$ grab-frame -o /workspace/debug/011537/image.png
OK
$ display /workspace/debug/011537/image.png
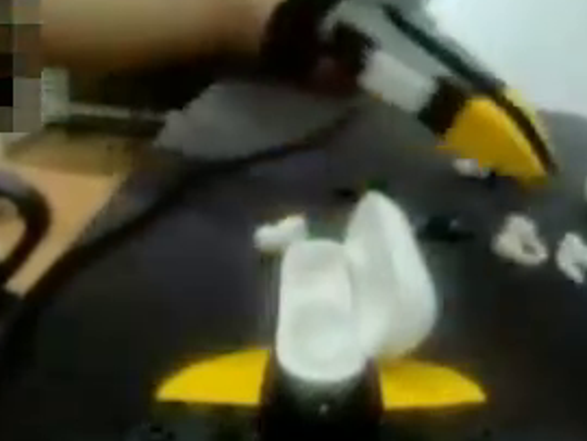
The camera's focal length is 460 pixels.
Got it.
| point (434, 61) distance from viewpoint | 21.8 cm |
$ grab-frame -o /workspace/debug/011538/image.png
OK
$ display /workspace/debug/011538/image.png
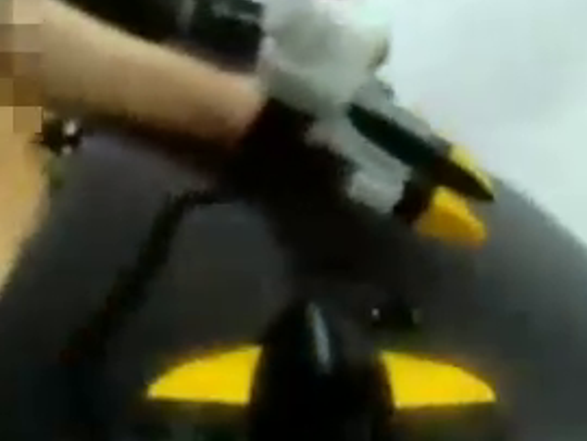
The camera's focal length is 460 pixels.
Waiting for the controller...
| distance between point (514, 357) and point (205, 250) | 19.4 cm |
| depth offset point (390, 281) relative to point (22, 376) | 16.2 cm |
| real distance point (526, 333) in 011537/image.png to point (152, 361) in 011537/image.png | 13.3 cm |
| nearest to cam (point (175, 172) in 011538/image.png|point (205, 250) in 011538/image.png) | Point (205, 250) in 011538/image.png |
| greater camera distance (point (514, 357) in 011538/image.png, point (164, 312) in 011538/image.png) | Point (514, 357) in 011538/image.png |
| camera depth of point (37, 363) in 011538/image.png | 12.4 cm |
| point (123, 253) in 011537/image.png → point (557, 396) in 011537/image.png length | 17.2 cm |
